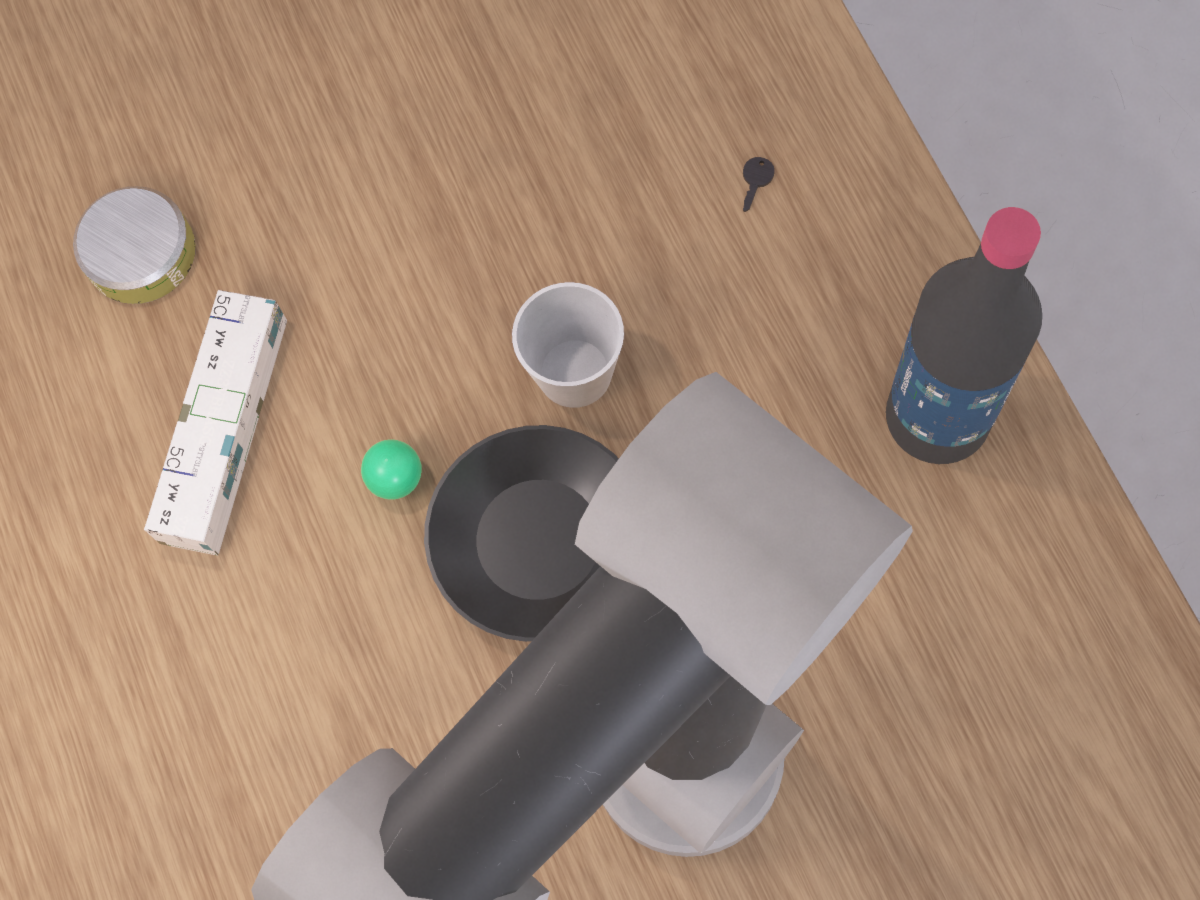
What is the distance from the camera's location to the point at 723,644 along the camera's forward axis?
27.59 inches

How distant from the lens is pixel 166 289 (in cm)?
128.0

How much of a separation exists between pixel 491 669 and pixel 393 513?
13.6 cm

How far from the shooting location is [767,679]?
69.4 centimetres

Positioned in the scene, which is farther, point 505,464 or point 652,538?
point 505,464

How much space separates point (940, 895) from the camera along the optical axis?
1125mm

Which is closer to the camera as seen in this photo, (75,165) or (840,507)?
(840,507)

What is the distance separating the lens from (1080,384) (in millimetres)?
1867

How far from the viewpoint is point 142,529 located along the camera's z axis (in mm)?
1233

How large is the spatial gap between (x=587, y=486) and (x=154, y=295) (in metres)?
0.360

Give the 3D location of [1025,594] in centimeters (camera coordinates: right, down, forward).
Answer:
(29.5, 10.0, 118.5)

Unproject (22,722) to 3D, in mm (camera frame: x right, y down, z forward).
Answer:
(-404, 190, 1193)

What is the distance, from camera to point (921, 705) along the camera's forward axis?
1.165 meters

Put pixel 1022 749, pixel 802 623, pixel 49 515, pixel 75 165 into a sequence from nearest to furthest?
pixel 802 623
pixel 1022 749
pixel 49 515
pixel 75 165

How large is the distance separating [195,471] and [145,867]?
0.895 ft

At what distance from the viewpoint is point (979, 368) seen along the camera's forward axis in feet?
3.415

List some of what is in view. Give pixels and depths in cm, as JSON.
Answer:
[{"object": "bottle", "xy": [967, 344], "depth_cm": 102.9}, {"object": "ball", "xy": [391, 469], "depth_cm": 119.4}]

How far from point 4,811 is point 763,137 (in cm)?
73.6
